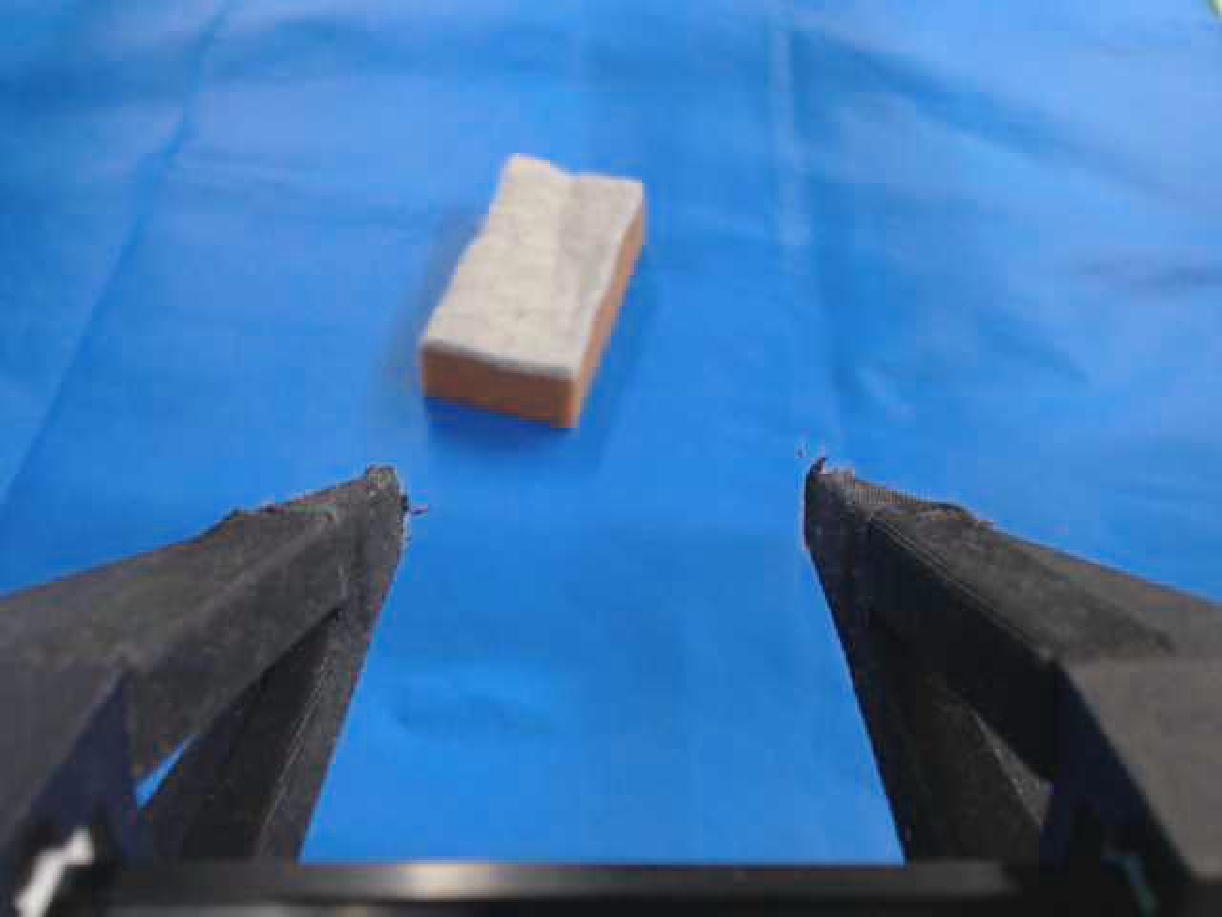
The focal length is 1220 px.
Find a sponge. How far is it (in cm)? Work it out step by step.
Position in the image: (537, 285)
Endpoints: (459, 261), (615, 319)
Size in pixels = √((615 − 459)² + (319 − 261)²) = 166 px
Actual size ≈ 6.1 cm
Depth = focal length × actual size ÷ size in pixels = 1220 × 6.1 ÷ 166 = 44.8 cm
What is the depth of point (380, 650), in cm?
36.5
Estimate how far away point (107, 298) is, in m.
0.454
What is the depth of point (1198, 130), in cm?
58.9
